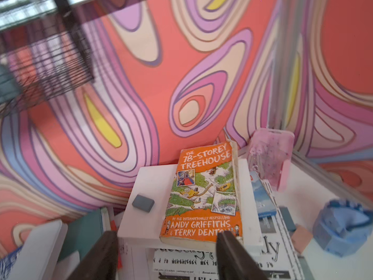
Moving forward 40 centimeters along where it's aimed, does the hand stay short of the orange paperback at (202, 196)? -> no
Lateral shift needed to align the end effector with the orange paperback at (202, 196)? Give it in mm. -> right by 56
